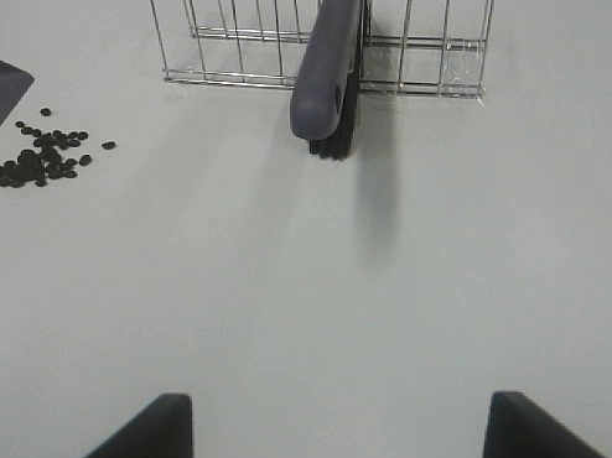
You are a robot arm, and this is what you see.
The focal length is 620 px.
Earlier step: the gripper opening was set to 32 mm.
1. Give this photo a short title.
Pale tabletop with wire rack
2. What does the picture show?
A pale tabletop has a dark-handled object with black bristles by a wire rack, a scatter of small dark pieces at the left, and two dark gripper fingertips at the bottom.
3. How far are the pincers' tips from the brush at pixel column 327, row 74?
I'd put it at 10.9 inches.
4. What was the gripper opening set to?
It was set to 32 mm.
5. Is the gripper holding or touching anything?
Nothing, it's empty
